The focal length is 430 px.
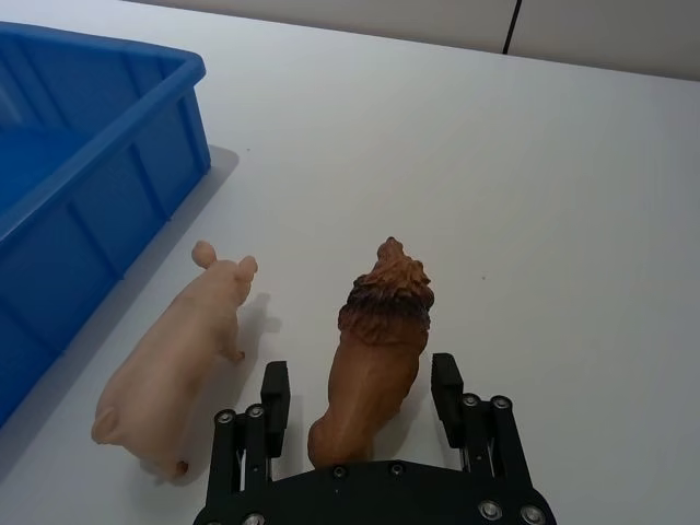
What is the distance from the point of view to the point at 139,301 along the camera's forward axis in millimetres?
224

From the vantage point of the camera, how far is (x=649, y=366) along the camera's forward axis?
0.207 metres

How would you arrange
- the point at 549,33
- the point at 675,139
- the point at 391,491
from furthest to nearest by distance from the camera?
1. the point at 549,33
2. the point at 675,139
3. the point at 391,491

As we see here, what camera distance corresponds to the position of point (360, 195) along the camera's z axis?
0.928ft

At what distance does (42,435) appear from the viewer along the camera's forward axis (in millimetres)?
180

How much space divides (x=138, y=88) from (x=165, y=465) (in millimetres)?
224

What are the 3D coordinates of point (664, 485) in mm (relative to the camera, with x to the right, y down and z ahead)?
(130, 91, 175)

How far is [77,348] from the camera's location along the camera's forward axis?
0.206 meters

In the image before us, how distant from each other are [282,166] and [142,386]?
19.0 cm

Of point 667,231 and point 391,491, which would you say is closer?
point 391,491

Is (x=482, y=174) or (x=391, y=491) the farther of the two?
(x=482, y=174)

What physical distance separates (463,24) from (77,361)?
43.3 cm

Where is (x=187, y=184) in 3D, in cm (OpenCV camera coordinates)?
(-10.2, -5.0, 27.4)

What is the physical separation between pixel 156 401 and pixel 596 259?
23.8 cm

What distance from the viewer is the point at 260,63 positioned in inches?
15.44

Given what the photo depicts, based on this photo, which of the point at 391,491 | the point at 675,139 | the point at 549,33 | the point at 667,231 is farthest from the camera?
the point at 549,33

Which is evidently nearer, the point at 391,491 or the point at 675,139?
the point at 391,491

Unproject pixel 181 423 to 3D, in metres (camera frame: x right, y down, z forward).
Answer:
(-0.061, 0.058, 0.156)

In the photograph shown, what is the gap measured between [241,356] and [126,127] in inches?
4.73

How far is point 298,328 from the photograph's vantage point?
21.8cm

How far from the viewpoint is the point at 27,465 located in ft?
0.567

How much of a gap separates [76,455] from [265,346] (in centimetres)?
8.9

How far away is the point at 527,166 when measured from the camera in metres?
0.299
